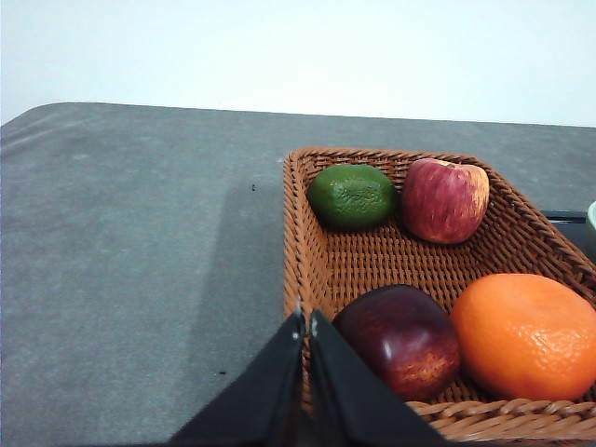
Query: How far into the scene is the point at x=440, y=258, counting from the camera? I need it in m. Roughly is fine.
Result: 0.36 metres
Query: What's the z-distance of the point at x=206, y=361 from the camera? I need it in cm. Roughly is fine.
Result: 27 centimetres
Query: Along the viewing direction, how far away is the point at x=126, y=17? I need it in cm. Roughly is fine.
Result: 64 centimetres
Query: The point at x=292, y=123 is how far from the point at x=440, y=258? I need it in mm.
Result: 403 millimetres
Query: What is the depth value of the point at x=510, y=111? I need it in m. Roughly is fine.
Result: 0.74 metres
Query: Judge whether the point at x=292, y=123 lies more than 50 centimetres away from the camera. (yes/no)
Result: yes
